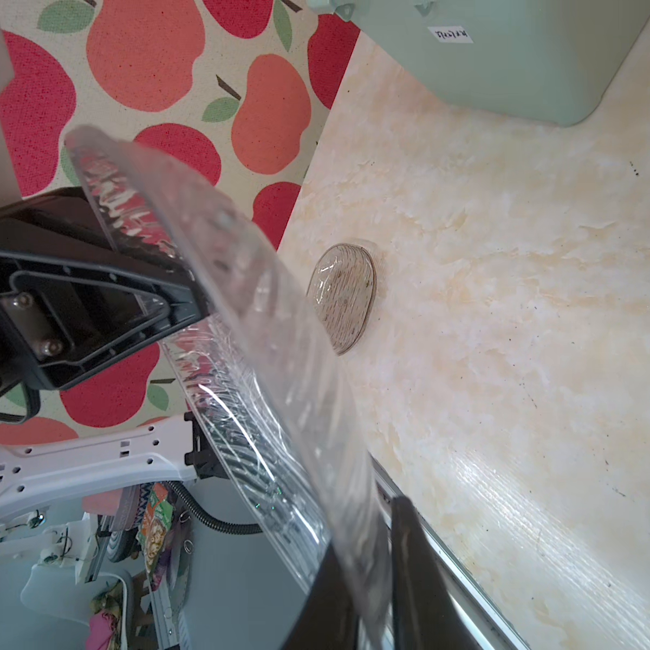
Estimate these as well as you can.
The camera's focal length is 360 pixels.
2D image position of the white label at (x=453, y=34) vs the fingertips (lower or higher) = Higher
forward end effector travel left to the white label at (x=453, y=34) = 27.3 centimeters
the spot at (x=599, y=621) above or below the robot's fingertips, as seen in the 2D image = Below
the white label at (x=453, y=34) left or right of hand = Right
